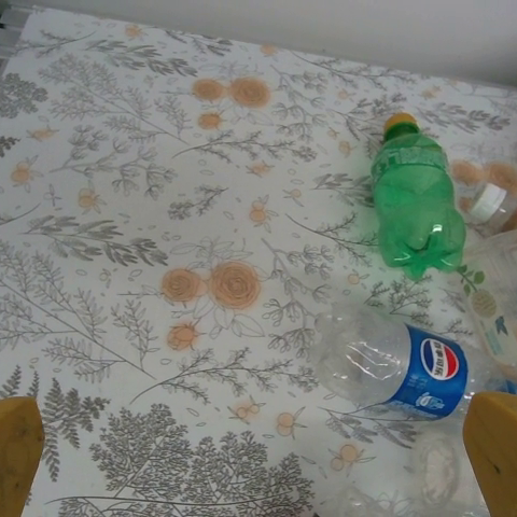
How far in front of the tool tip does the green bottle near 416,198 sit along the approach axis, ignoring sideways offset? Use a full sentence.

In the gripper's forward direction, the gap from the tips to the green bottle near 416,198 measures 23.5 cm.

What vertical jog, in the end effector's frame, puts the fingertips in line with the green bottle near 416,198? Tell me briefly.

The gripper should go 2.2 cm down.

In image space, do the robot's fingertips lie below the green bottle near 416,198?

Yes.

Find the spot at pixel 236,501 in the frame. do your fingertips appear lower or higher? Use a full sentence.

In the frame, the fingertips appear higher than the spot at pixel 236,501.

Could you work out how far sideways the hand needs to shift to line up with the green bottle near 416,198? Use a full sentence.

The left-right offset of the green bottle near 416,198 with respect to the end effector is 12.3 cm right.

